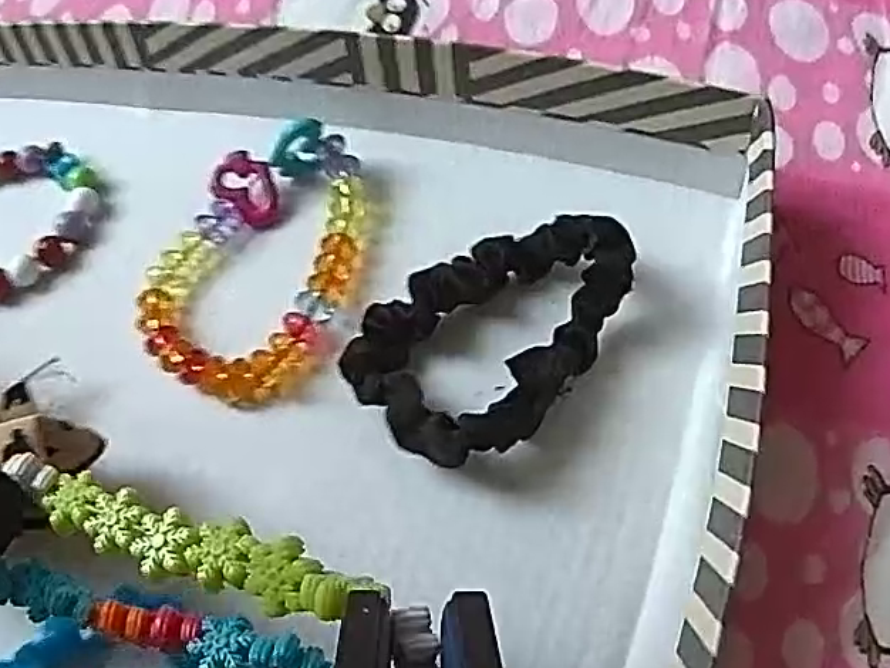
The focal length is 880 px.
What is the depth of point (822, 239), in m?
0.21
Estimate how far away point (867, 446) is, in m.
0.18
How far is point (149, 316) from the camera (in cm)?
22.1
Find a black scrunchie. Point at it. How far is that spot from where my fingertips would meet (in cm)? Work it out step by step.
Where the fingertips would meet: pixel (401, 638), depth: about 12.9 cm
Black scrunchie: pixel (374, 360), depth: about 20.0 cm
Forward = object depth - fingertip depth = 20.0 - 12.9 = 7.1 cm
Right of the fingertips: about -0.6 cm
Down from the fingertips: about -4.5 cm
Distance = sqrt(forward^2 + right^2 + down^2) = sqrt(7.1^2 + (-0.6)^2 + (-4.5)^2) = 8.4 cm
